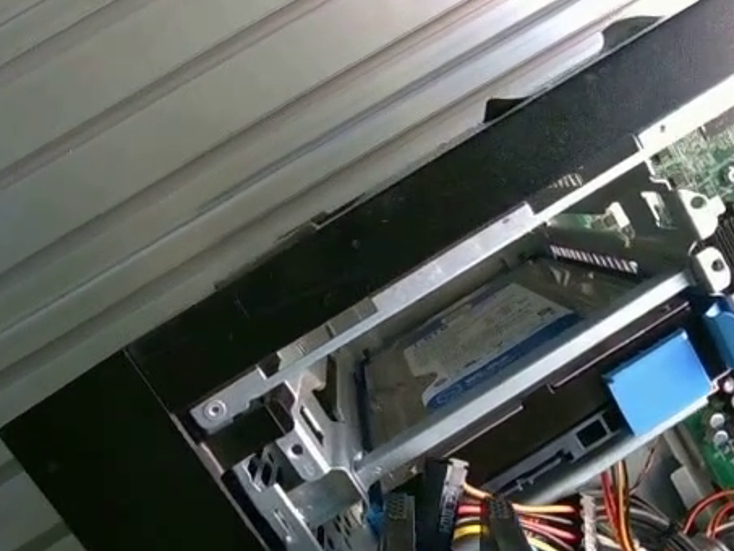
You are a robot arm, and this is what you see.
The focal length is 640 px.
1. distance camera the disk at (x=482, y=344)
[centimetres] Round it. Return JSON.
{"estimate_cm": 24}
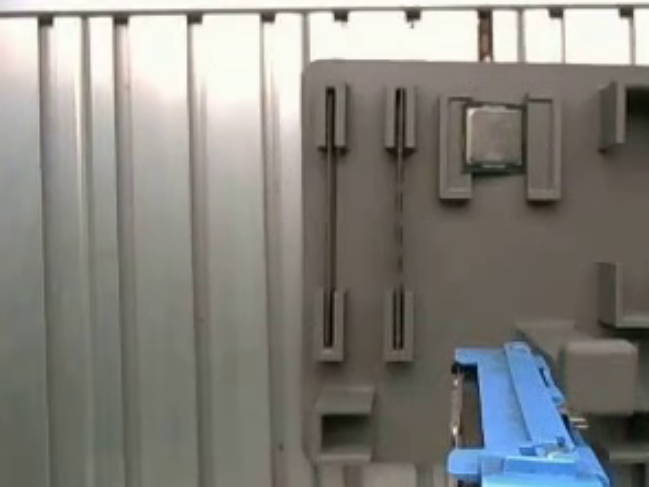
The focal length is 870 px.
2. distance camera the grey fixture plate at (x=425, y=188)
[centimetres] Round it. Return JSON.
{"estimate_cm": 47}
